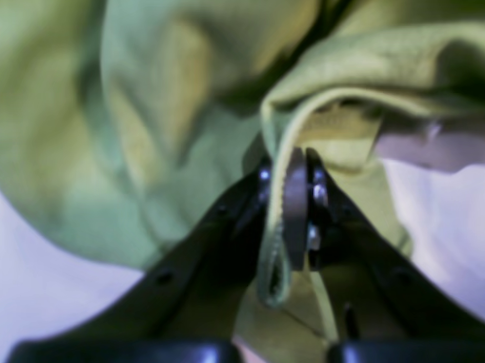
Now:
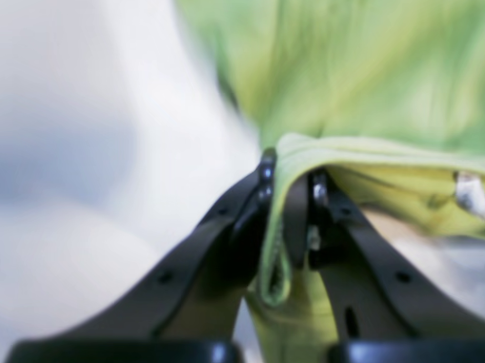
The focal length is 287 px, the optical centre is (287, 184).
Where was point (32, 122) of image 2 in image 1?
out of view
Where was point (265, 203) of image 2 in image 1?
on the gripper
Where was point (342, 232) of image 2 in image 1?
on the gripper
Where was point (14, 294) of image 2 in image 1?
out of view
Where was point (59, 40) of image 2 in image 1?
out of view
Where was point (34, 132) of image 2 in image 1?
out of view
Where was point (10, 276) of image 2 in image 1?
out of view
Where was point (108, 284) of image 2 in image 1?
out of view
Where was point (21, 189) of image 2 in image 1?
out of view
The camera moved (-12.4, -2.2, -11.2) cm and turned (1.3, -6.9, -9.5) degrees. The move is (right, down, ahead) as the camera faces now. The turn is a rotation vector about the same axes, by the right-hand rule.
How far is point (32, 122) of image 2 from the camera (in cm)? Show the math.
In image 1: out of view, so can't triangulate
Estimated depth ≈ 22.3 cm
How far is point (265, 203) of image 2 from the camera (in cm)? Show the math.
In image 1: it moves with the camera, so can't triangulate
Estimated depth ≈ 9.4 cm
